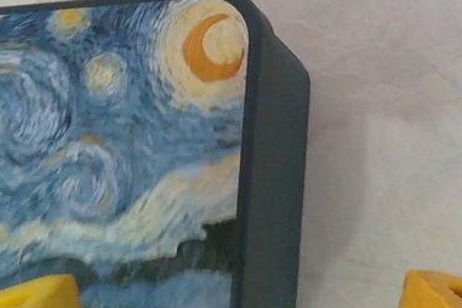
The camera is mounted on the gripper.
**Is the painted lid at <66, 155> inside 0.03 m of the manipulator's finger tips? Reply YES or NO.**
NO

